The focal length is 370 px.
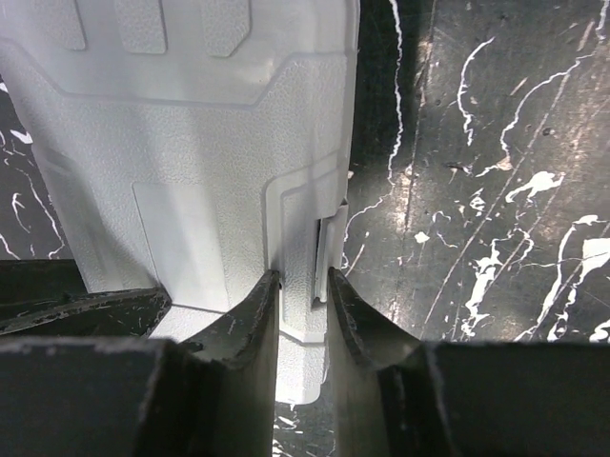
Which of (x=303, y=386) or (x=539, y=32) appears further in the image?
(x=303, y=386)

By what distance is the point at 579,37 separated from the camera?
0.130 metres

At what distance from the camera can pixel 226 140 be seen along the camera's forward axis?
0.396 ft

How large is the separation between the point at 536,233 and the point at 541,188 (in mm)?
24

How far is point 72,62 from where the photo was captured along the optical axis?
114 mm

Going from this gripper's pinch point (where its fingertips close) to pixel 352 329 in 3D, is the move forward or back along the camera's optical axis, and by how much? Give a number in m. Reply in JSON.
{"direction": "back", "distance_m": 0.062}

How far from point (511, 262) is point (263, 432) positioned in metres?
0.145

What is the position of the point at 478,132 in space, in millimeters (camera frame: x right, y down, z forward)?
(70, -41, 152)

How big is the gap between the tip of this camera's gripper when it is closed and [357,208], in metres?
0.051

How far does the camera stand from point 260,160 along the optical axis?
122 mm

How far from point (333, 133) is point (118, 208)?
8.7 cm

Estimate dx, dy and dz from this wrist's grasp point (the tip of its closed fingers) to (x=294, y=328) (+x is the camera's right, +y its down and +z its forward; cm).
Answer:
(-0.5, 2.2, 1.2)

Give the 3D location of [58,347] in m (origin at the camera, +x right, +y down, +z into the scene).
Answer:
(-0.023, 0.011, 0.034)

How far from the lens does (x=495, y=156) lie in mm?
157

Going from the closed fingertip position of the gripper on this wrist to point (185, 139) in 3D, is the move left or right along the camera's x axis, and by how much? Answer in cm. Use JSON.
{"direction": "left", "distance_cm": 3.9}

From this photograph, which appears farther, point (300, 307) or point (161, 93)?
point (300, 307)

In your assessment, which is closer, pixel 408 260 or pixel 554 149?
pixel 554 149

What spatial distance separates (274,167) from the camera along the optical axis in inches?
4.83

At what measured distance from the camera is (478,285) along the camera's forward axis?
193 millimetres

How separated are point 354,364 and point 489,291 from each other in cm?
14.8

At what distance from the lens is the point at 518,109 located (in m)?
0.145

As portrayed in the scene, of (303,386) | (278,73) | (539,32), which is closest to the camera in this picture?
(278,73)

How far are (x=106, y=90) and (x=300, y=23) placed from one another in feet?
0.217

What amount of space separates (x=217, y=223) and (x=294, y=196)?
3.2 centimetres

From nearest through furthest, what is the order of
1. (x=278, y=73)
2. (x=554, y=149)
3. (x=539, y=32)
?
(x=278, y=73), (x=539, y=32), (x=554, y=149)

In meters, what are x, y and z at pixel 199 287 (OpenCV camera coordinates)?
(-0.047, 0.023, 0.159)

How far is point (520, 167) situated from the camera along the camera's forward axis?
0.516 ft
